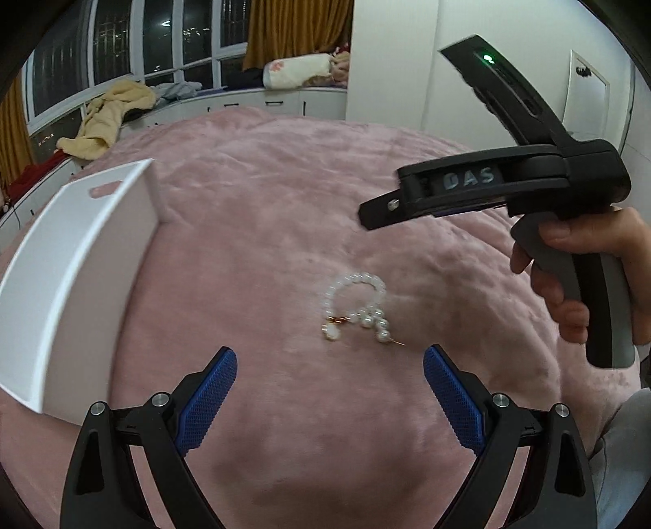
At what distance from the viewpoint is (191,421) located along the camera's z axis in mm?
64

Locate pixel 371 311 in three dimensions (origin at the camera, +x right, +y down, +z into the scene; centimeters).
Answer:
(4.1, 2.9, 23.2)

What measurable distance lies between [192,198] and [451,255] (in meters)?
0.372

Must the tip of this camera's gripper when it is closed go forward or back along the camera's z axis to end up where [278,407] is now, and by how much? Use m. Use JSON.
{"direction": "forward", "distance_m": 0.039}

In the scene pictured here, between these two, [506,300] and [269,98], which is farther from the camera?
[269,98]

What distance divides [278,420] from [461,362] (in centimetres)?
16.1

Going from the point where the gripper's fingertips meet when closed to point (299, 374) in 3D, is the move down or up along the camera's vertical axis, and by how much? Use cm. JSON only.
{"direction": "down", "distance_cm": 4.0}

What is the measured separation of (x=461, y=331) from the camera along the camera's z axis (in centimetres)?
21.1

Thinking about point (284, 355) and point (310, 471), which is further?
point (284, 355)

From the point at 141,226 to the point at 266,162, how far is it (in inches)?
10.40

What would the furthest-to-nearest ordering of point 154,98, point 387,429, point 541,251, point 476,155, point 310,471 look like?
1. point 154,98
2. point 387,429
3. point 310,471
4. point 541,251
5. point 476,155

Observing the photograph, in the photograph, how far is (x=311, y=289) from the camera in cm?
24.4

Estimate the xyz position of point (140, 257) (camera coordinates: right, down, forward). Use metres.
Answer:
(-0.229, -0.028, 0.242)

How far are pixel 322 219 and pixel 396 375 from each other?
0.210m

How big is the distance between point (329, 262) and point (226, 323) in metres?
0.125

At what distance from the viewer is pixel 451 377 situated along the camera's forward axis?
3.27 inches

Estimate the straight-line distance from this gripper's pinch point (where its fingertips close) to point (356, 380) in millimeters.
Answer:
76

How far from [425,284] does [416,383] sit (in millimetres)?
109

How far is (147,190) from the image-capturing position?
238 millimetres

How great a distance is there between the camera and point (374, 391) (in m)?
0.181

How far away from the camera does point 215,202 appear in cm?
32.6

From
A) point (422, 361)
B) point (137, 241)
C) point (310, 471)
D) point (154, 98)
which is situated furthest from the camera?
point (154, 98)

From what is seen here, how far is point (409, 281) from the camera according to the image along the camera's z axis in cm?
25.4

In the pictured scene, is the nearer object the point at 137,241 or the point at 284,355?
the point at 284,355

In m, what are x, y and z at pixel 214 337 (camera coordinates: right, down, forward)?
(-0.099, 0.050, 0.198)

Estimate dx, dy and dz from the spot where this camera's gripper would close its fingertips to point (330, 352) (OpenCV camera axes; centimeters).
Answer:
(0.2, 2.6, 7.3)

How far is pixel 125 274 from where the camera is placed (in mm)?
207
